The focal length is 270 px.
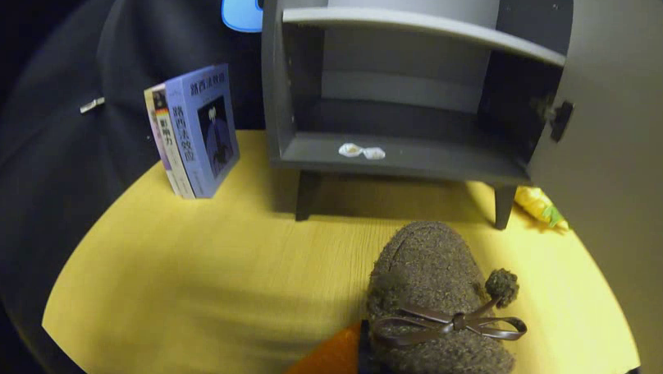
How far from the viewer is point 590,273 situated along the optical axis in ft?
0.84

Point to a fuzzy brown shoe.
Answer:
(435, 300)

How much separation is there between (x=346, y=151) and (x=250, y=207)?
21.6 centimetres

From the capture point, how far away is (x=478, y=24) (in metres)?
0.40

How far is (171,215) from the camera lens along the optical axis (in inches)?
18.15

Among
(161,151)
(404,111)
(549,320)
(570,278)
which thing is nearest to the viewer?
(549,320)

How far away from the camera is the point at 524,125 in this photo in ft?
1.07

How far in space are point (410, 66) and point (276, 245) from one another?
0.49m

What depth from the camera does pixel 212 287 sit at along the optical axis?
31.6cm

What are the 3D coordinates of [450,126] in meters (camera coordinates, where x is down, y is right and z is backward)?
(-0.137, 0.217, -0.461)

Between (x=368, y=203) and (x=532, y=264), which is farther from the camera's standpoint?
(x=368, y=203)

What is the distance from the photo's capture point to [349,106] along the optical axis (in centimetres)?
55.2

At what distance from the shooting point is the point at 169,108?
0.37m

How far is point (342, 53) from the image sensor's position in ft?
1.71

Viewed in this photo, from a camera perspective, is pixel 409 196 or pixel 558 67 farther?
pixel 409 196

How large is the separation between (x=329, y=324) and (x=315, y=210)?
0.742 ft

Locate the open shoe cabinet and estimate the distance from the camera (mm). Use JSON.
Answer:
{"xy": [414, 62], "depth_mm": 507}

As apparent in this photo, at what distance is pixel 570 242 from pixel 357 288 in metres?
0.39

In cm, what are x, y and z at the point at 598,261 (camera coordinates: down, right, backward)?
(7.5, 24.8, -14.9)
